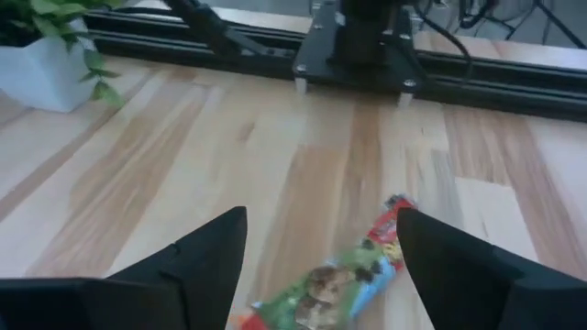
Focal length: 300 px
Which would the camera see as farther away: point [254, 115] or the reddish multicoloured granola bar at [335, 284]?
point [254, 115]
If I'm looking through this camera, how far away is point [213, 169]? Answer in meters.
0.226 m
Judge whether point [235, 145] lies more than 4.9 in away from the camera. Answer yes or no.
yes
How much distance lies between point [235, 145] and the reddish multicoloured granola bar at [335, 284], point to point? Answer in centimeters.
13.7 cm
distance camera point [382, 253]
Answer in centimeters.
16.6 cm
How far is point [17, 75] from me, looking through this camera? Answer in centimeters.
24.2 cm
